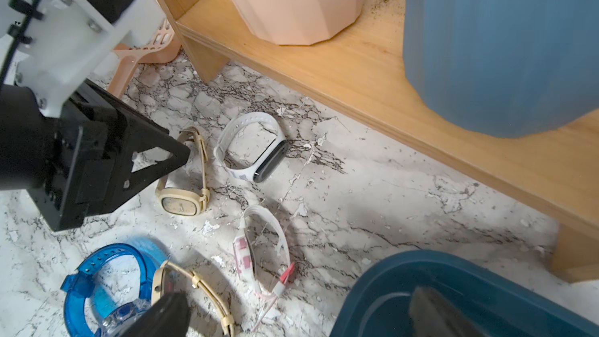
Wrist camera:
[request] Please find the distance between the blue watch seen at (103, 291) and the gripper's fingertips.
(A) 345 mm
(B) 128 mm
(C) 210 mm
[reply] C
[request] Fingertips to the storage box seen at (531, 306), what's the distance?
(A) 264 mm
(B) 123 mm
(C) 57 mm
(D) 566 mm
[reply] B
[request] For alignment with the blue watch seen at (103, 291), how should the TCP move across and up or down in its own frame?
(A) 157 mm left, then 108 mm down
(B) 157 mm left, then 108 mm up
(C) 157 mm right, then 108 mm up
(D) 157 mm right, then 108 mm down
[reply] A
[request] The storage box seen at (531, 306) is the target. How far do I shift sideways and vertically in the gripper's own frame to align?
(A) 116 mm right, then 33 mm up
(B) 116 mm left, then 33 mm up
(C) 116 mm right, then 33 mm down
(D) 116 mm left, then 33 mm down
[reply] C
